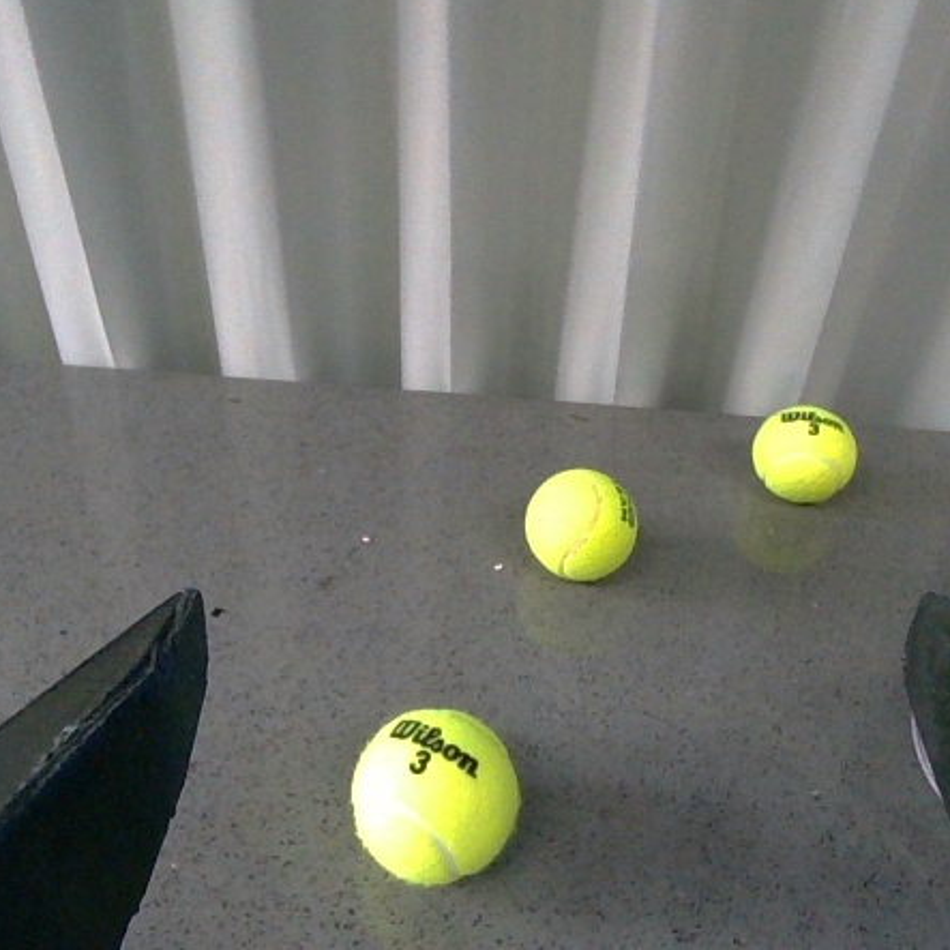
Q: According to the camera on the gripper, do we move up or down to point at the yellow ball @ 436,788? Use a full sentence.
A: In the wrist camera image, pointing straight at the yellow ball @ 436,788 requires the gripper to move down.
Q: teleop check: sideways distance from claw to the yellow ball @ 436,788? In centimeters, please. Use a full sentence.
A: To line the gripper up with the yellow ball @ 436,788, it needs to move 2.2 centimetres left.
Q: In the direction the gripper is pointing, how far off is the yellow ball @ 436,788? In centimeters, please. Use a full sentence.
A: The along-axis distance from the fingertips to the yellow ball @ 436,788 works out to 13.7 centimetres.
